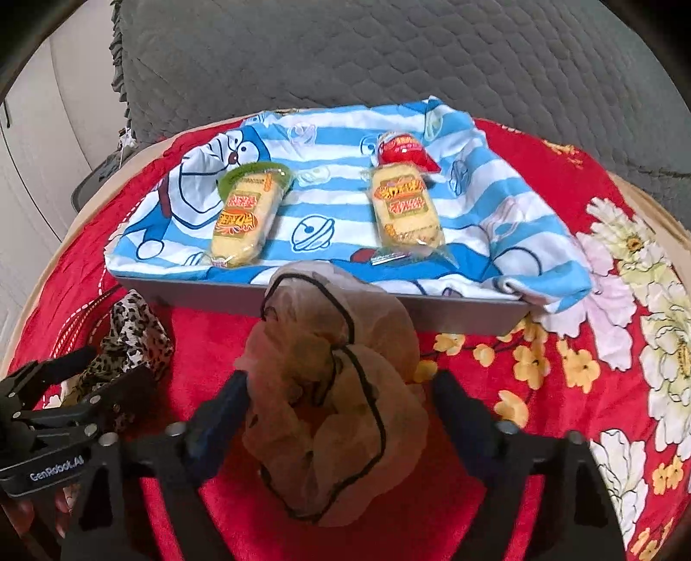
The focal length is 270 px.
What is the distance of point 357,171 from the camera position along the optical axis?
0.244 metres

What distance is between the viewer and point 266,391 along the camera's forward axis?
9.6 centimetres

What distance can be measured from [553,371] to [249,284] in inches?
6.88

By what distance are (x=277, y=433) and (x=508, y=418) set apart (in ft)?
0.373

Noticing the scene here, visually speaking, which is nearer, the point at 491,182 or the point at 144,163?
the point at 491,182

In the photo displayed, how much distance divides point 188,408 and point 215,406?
0.261ft

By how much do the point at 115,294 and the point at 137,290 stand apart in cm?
5.1

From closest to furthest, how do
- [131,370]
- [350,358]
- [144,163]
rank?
[350,358]
[131,370]
[144,163]

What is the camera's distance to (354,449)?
8.7cm

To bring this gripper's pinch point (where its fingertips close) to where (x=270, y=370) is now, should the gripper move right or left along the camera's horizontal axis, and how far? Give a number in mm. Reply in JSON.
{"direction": "left", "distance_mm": 29}

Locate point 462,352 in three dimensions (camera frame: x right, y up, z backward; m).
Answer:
(0.068, -0.029, -0.139)

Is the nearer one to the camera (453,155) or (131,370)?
(131,370)

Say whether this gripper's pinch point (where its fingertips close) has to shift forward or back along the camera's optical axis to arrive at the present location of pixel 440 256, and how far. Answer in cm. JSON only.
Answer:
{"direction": "forward", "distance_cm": 2.5}

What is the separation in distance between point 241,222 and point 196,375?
0.108 m

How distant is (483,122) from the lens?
31.2cm

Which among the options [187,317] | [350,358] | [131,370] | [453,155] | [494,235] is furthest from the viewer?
[453,155]

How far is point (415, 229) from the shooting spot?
0.153 m

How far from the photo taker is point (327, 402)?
102 mm

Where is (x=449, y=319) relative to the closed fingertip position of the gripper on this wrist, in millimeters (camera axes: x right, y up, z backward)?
(56, 26, -6)

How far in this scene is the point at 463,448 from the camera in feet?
0.225

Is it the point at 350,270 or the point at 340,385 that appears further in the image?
the point at 350,270

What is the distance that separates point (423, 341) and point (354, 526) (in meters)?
0.107

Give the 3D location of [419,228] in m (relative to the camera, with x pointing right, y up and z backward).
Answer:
(0.046, 0.044, -0.152)

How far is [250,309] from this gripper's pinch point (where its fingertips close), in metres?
0.072

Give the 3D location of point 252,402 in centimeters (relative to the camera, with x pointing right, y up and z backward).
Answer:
(-3.6, -4.0, -9.6)

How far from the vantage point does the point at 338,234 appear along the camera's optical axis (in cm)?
19.5

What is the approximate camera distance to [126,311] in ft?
0.419
